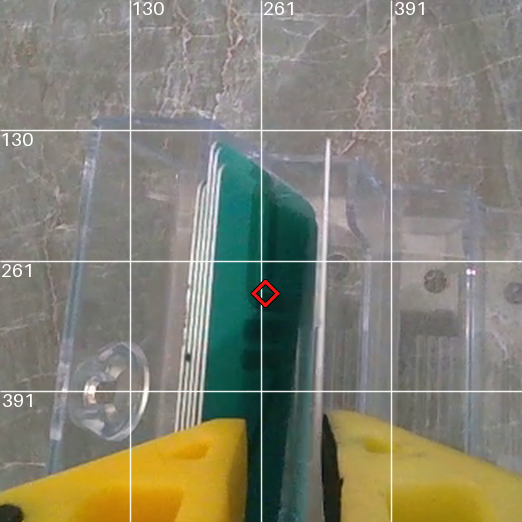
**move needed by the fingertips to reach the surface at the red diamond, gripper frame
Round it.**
0 cm left, 1 cm up and 3 cm forward

